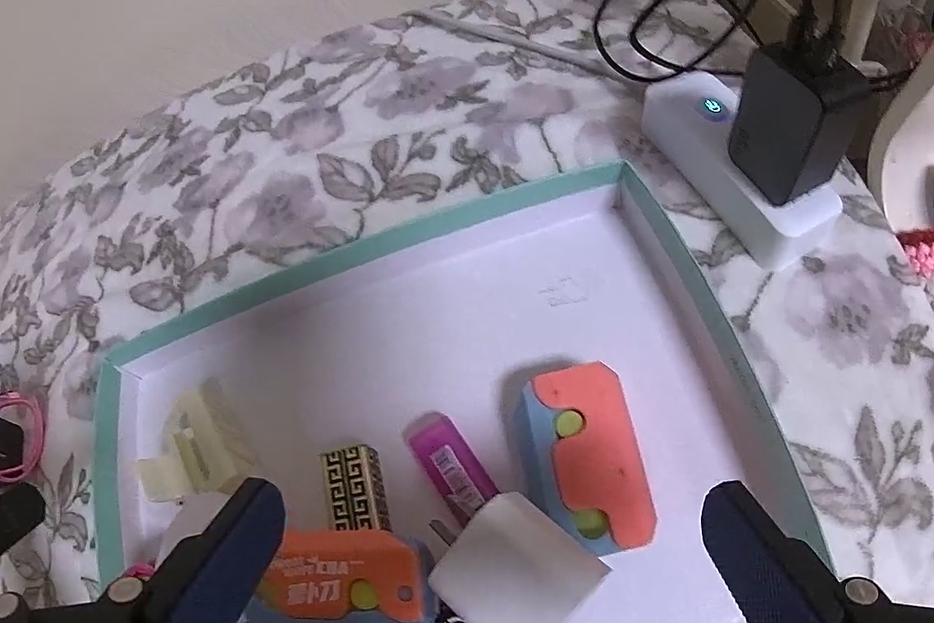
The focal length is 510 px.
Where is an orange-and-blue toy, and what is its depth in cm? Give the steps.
Position in the image: (591, 455)
Edges: (523, 477), (639, 448)
Apparent size = sqrt((639 - 523)^2 + (477 - 448)^2) = 120 px
True size ≈ 4.2 cm
Depth = focal length * true size / apparent size = 510 * 4.2 / 120 = 17.9 cm
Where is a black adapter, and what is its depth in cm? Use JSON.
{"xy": [776, 143], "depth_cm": 17.2}
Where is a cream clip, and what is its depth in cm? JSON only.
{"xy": [201, 442], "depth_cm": 18.4}
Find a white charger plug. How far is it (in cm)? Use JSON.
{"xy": [513, 570], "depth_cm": 13.9}
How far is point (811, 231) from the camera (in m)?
0.193
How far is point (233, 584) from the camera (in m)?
0.078
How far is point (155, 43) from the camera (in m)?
0.342
